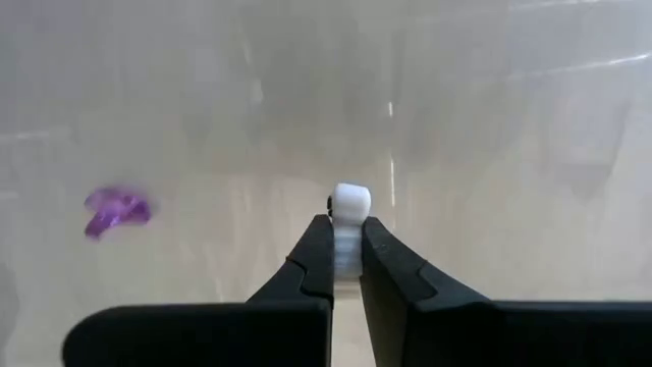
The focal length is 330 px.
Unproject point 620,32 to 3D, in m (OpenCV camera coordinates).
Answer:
(0.106, -0.054, 0.118)

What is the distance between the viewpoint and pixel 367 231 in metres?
0.10

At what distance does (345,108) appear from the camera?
0.404ft

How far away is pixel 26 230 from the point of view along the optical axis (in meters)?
0.14

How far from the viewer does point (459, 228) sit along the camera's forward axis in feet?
0.47

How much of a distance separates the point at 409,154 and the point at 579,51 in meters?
0.07

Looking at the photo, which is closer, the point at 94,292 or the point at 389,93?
the point at 389,93

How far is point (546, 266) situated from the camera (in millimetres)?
155

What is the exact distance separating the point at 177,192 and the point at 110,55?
5.3 cm

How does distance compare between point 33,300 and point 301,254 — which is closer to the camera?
point 301,254

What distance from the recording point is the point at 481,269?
0.15 meters

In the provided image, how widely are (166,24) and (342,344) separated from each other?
15.8 cm

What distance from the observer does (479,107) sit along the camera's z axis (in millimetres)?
125

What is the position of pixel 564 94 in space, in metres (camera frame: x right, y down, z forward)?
(0.091, -0.034, 0.125)

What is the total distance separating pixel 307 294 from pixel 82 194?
11.8 cm

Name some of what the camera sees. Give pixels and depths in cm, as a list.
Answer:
- tiny white trinket (349, 200): 10.8 cm

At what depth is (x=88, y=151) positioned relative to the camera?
0.12 metres

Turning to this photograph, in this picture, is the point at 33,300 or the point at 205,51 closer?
the point at 205,51
